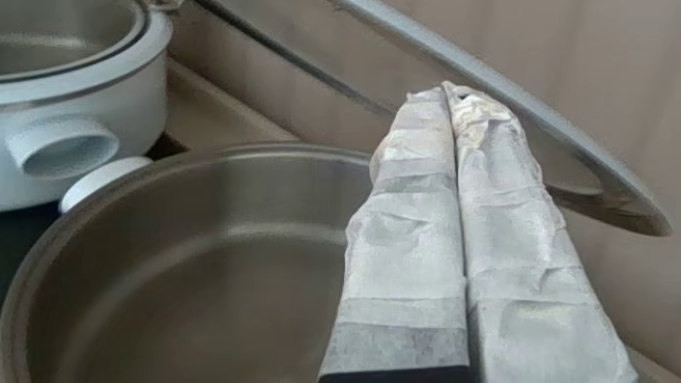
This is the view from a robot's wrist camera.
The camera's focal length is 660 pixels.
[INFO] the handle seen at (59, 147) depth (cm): 54.9
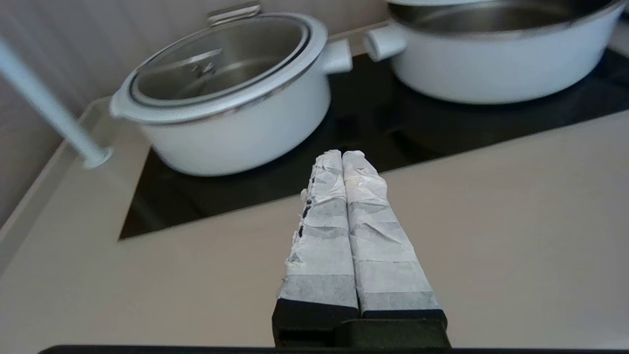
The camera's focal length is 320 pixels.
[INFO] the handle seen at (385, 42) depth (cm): 49.0
